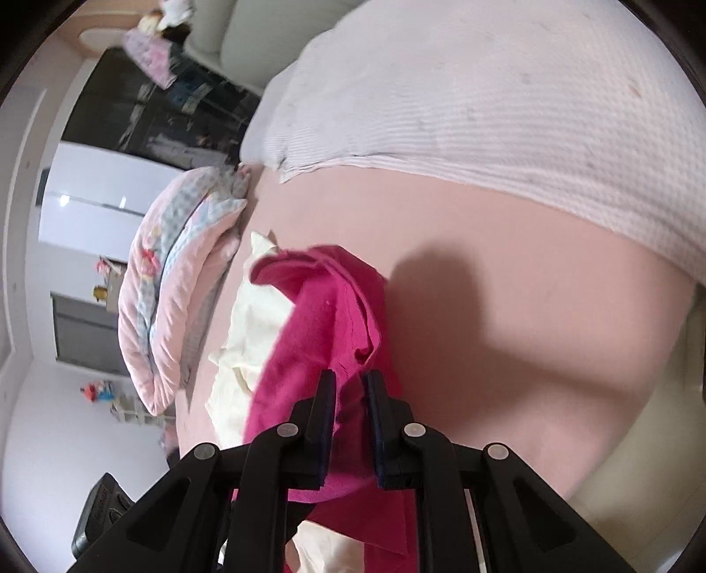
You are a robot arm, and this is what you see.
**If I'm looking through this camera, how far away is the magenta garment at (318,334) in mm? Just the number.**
136

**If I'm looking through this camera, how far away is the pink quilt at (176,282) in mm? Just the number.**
638

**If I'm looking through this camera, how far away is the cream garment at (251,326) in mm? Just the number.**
440

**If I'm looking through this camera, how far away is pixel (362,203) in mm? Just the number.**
286

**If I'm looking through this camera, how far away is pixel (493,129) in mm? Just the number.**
129

